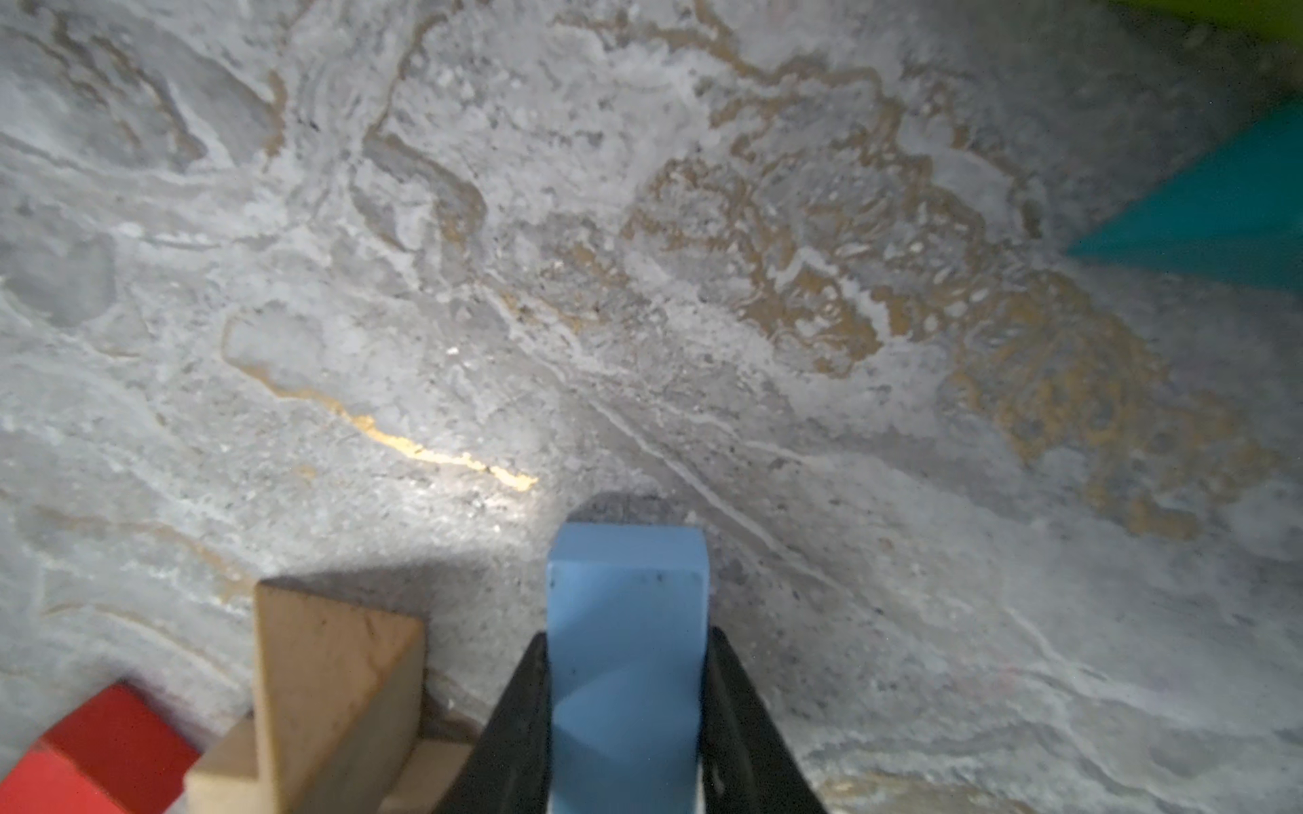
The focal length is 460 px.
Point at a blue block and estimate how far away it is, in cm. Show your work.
Location: (626, 574)
Edge pixels: (550, 668), (702, 668)
Apparent span = 702 - 550 = 152 px
Physical span: about 2.7 cm
Depth = focal length * physical span / apparent span = 460 * 2.7 / 152 = 8.2 cm
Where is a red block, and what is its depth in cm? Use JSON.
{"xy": [110, 761], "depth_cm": 9.9}
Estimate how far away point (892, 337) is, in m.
0.085
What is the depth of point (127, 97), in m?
0.086
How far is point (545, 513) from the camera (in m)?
0.094
